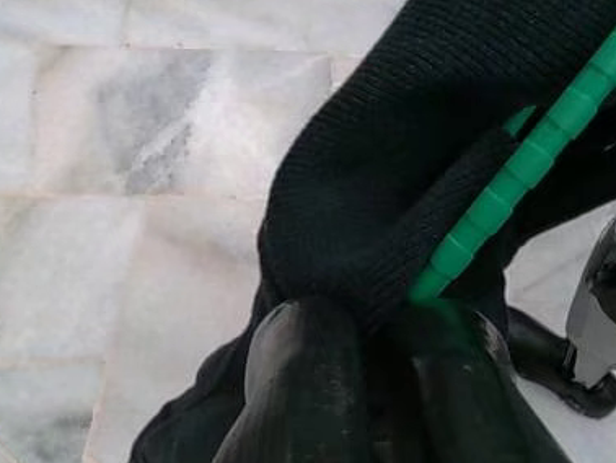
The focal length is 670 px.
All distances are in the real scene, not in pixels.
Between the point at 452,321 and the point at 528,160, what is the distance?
0.074ft

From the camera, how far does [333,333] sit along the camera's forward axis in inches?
2.86

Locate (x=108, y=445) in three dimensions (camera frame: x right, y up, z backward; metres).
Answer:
(-0.221, -0.238, -0.718)

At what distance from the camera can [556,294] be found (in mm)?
798

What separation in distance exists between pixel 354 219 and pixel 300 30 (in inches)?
36.50

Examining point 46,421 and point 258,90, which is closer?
point 46,421

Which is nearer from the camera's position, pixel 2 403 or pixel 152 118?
pixel 2 403

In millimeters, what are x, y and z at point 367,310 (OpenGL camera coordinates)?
(8, -10, -82)

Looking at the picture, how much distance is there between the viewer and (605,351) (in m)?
0.530

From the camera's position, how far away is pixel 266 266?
100 mm

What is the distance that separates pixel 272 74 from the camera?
3.084 feet

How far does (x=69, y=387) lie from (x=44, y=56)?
18.27 inches

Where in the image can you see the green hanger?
(576, 98)

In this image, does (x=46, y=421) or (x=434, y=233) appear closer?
(x=434, y=233)

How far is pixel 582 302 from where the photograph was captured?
52.0 centimetres

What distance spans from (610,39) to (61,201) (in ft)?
2.755

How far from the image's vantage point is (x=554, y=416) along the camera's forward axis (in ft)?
2.379

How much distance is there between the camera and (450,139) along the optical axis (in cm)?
8.8
